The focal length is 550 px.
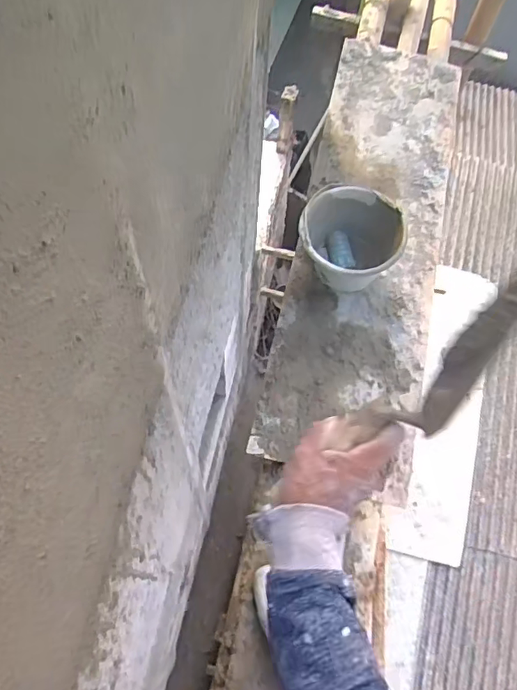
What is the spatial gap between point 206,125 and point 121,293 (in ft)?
1.982

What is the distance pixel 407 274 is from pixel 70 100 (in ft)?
3.342

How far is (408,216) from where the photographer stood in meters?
1.520

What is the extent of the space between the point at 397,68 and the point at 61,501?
4.959 feet

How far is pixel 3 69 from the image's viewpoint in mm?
517

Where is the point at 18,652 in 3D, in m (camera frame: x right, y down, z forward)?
(-0.375, 0.481, 0.864)

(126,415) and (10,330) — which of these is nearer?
(10,330)

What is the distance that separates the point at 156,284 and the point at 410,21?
1.269 m

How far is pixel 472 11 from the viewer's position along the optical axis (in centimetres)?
177.0

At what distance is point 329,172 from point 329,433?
122.9 centimetres

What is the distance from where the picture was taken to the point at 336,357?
1.391 m

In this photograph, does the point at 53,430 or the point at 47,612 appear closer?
the point at 53,430

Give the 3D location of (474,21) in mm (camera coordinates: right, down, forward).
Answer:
(693, -1035, 1771)

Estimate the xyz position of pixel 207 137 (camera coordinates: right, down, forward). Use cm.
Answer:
(-12.8, -52.3, 139.6)

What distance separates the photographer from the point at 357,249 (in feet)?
4.556

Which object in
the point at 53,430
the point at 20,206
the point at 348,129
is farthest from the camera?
the point at 348,129

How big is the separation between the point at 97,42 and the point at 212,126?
2.429 ft

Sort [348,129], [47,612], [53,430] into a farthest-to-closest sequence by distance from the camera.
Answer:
[348,129], [47,612], [53,430]

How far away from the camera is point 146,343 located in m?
1.227

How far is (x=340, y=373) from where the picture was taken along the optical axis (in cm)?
137.6

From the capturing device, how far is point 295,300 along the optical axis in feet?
4.654

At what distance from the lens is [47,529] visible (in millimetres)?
872

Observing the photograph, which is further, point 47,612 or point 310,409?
point 310,409
